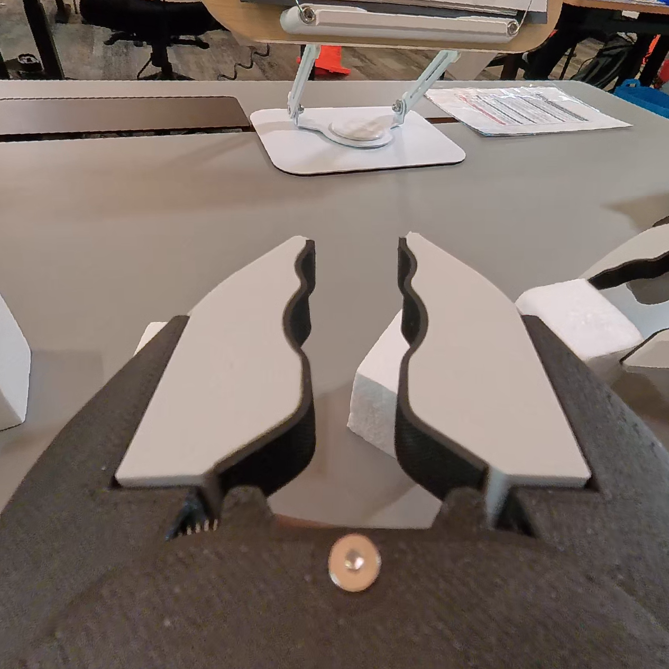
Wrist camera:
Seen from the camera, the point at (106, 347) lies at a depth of 25 cm.
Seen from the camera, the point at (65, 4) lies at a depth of 335 cm.
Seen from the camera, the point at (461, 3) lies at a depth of 32 cm.
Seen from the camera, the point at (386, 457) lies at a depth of 22 cm.
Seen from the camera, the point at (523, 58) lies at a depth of 239 cm.
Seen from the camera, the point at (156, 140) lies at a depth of 43 cm.
